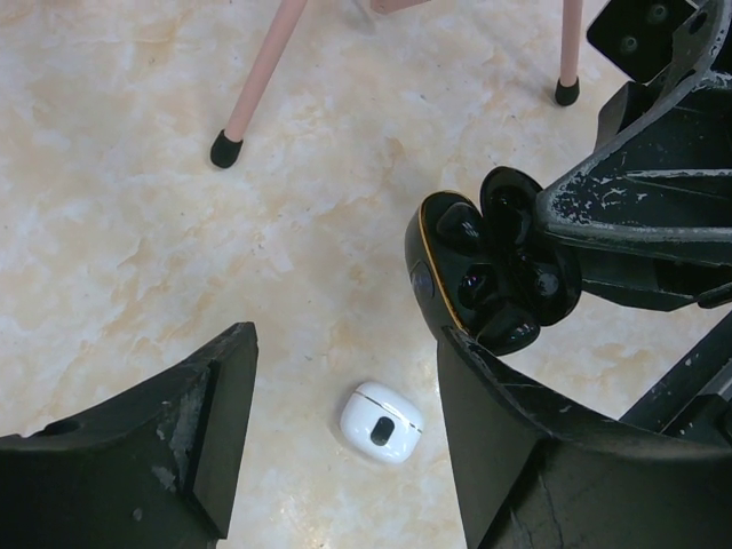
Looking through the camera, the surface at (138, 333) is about 327 millimeters away.
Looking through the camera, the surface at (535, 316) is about 151 millimeters away.
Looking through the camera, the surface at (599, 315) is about 410 millimeters away.
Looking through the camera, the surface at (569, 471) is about 63 millimeters away.
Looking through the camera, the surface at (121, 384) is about 317 millimeters away.
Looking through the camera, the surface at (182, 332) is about 334 millimeters away.
